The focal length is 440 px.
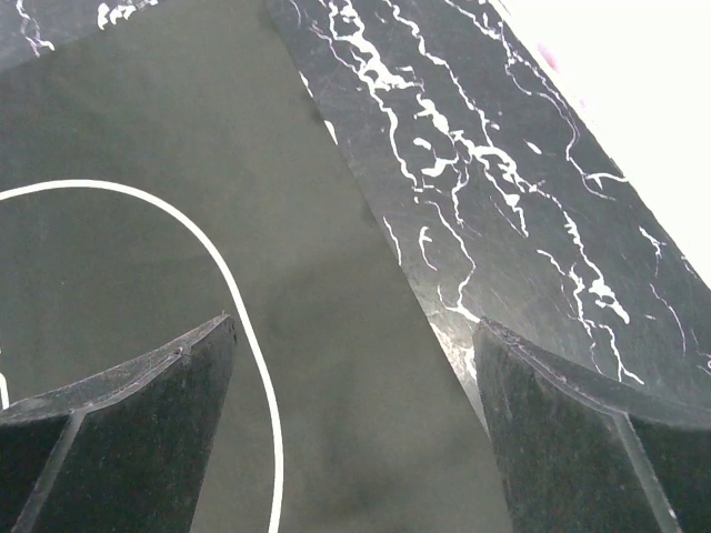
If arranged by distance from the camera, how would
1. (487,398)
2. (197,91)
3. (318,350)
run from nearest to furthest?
(487,398) < (318,350) < (197,91)

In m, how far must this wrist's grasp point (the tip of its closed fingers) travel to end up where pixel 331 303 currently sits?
0.106

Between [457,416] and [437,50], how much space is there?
0.808 ft

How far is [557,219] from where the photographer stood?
0.838 feet

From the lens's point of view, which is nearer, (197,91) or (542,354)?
(542,354)

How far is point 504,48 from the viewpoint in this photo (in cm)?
30.1

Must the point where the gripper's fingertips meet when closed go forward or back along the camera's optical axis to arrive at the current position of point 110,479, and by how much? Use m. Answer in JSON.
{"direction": "back", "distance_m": 0.074}

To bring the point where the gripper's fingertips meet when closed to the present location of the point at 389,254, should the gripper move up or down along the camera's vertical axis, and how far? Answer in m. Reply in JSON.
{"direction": "up", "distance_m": 0.029}

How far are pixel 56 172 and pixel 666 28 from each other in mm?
435

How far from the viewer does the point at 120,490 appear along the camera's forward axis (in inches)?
3.10

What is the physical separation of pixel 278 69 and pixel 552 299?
0.807ft

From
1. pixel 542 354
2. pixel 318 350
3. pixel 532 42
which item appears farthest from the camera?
pixel 532 42

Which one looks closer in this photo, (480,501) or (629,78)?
(480,501)

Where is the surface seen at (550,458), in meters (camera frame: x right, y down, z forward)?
(0.041, 0.039, 0.090)

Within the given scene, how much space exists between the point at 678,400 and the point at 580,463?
18.6 cm

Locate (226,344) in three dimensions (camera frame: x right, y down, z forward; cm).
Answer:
(-4.2, 2.4, 14.1)

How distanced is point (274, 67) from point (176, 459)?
29.3cm

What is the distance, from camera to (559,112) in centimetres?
27.9

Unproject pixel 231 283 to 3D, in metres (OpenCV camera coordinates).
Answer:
(-0.076, 0.008, 0.266)

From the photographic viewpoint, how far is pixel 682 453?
0.054 metres

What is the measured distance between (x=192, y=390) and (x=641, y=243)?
24.8 centimetres

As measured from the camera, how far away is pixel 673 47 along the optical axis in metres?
0.284

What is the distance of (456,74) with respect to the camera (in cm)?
29.8

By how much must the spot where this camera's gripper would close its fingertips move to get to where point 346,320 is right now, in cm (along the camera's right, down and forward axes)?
(-0.4, 0.8, 10.1)

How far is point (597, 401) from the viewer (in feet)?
0.259

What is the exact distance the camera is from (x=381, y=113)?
29.5 centimetres

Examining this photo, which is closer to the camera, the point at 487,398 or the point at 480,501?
the point at 487,398
